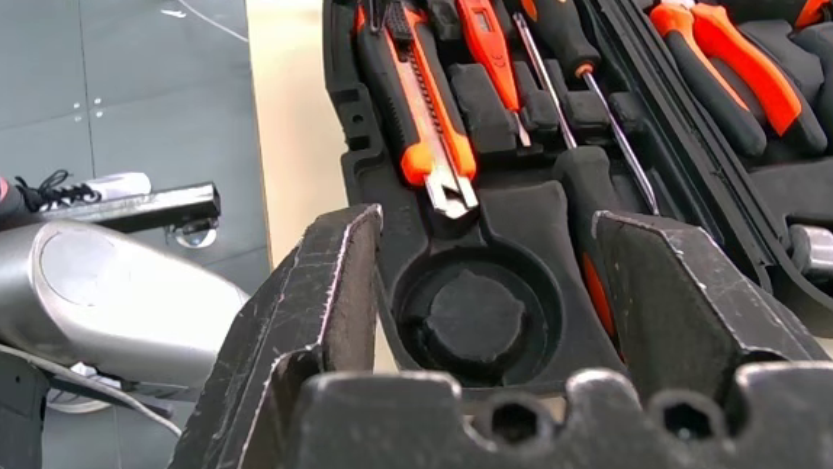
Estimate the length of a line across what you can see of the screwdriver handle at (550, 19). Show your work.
Physical size ≈ 2.2 cm
Edge pixels: (534, 28), (575, 8)
Apparent size = √((575 − 534)² + (28 − 8)²) = 46 px
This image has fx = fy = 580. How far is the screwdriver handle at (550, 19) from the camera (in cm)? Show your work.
Distance from the camera = focal length × physical size ÷ apparent size = 580 × 2.2 ÷ 46 = 27.7 cm
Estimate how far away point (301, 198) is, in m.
0.250
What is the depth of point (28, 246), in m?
0.335
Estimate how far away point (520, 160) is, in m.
0.252
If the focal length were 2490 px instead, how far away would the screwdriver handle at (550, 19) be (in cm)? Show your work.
Distance from the camera = focal length × physical size ÷ apparent size = 2490 × 2.2 ÷ 46 = 119.1 cm
